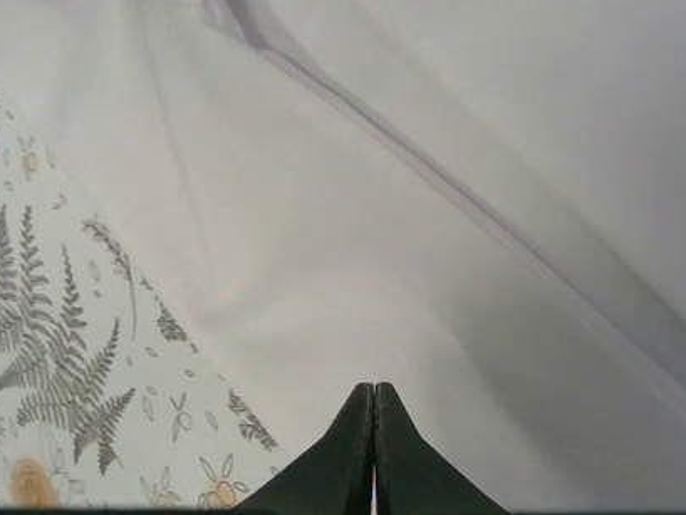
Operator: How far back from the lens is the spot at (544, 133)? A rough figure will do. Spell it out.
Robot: Sixteen centimetres.
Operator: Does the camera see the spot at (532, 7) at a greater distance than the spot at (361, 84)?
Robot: No.
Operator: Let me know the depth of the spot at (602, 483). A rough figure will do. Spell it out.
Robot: Sixteen centimetres.
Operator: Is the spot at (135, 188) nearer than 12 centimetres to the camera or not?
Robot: No.
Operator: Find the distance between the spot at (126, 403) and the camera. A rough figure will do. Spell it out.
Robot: Twenty-seven centimetres.
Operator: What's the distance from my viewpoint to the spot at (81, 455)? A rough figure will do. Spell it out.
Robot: Twenty-nine centimetres.
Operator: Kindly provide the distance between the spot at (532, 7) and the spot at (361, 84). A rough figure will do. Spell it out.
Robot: Five centimetres.
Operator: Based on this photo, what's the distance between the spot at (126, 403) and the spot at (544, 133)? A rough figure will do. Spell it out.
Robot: Nineteen centimetres.
